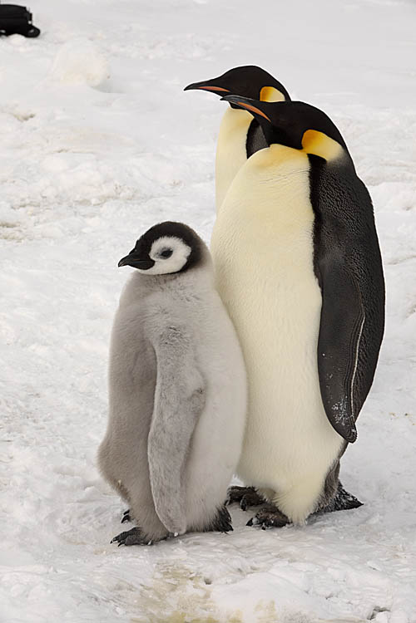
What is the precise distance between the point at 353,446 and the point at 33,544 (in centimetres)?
202

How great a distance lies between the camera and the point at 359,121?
1284 cm

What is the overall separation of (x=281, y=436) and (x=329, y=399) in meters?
0.27

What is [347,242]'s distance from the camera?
4.48 metres

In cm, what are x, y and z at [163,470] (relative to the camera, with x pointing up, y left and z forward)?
(-40, 11, 416)

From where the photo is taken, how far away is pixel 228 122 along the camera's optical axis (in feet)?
19.8

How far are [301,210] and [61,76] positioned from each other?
9.89 meters

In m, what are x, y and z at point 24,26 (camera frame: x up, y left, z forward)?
(2.84, 1.83, 16.41)

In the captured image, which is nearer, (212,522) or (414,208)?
(212,522)

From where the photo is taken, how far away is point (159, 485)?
4168mm

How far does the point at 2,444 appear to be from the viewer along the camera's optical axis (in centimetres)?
543

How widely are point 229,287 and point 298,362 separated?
0.29 m

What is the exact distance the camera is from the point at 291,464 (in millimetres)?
4816

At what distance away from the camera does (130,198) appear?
34.2 feet

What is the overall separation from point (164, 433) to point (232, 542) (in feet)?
1.66

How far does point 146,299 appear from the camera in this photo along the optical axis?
4355 mm

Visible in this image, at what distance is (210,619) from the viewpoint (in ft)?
11.7

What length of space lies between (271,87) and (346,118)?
728 centimetres

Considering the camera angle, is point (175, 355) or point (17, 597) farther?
point (175, 355)

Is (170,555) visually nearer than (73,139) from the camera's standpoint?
Yes

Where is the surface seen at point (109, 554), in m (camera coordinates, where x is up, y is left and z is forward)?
(-0.63, 0.25, 4.23)

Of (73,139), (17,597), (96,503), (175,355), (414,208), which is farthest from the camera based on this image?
(73,139)

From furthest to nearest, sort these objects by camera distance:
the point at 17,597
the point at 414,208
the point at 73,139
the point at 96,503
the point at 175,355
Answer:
the point at 73,139 → the point at 414,208 → the point at 96,503 → the point at 175,355 → the point at 17,597
